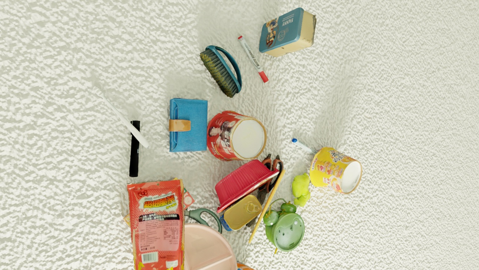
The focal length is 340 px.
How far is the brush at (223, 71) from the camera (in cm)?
88.3
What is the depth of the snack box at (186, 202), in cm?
82.5
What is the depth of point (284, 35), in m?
0.870
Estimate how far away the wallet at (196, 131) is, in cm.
85.4
